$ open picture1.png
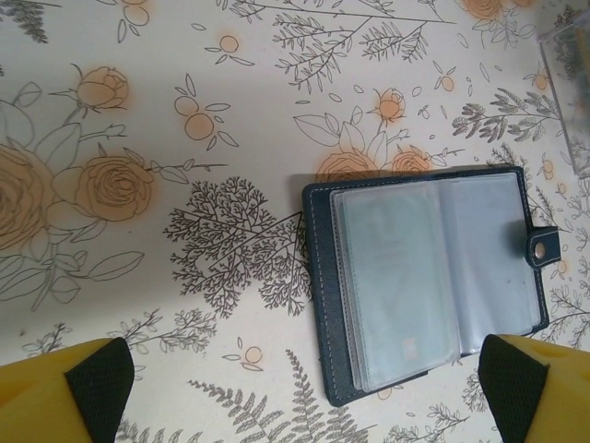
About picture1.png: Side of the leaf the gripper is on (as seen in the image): right
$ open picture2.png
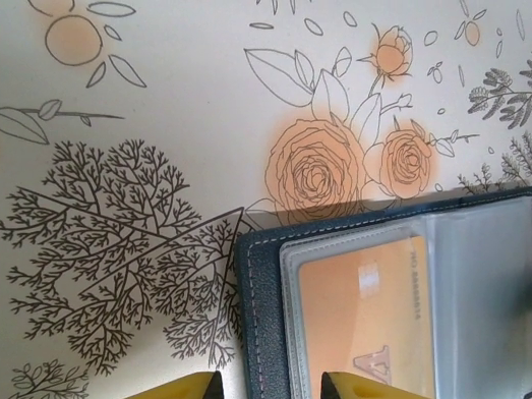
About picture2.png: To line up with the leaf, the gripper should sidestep left.
